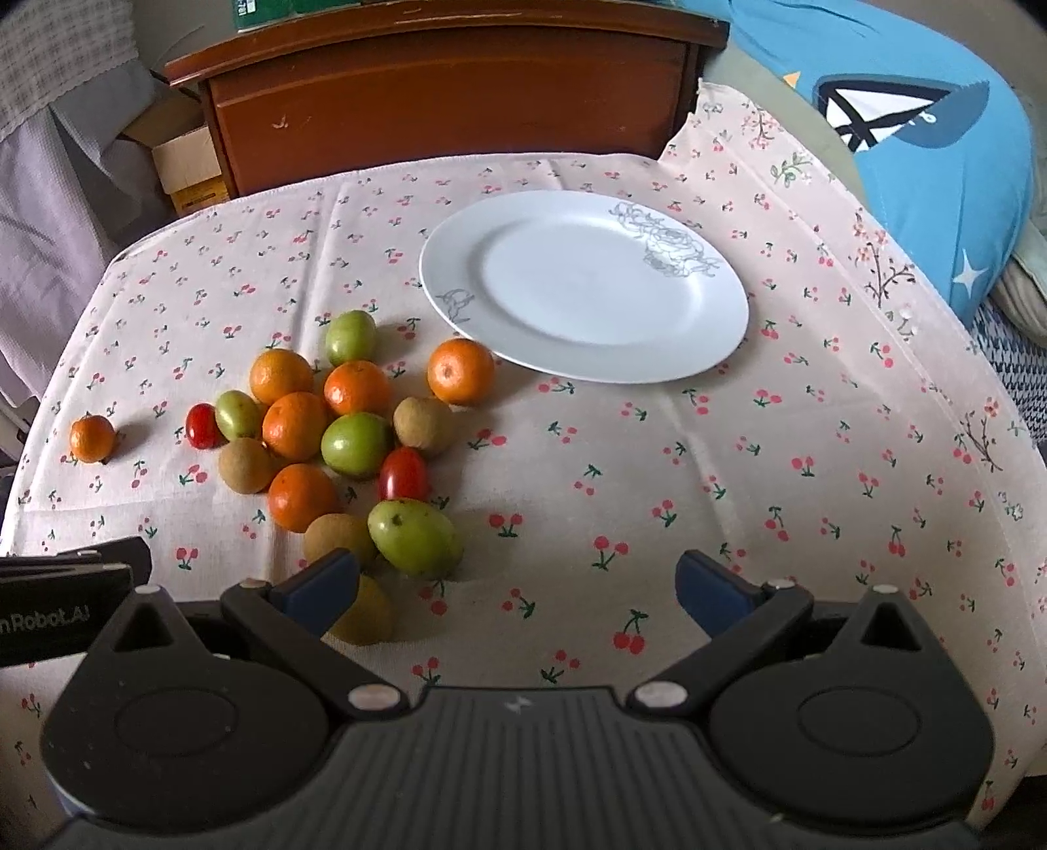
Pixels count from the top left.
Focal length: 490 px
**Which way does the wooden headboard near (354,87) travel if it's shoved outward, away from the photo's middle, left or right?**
left

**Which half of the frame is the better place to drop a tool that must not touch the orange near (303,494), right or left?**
right

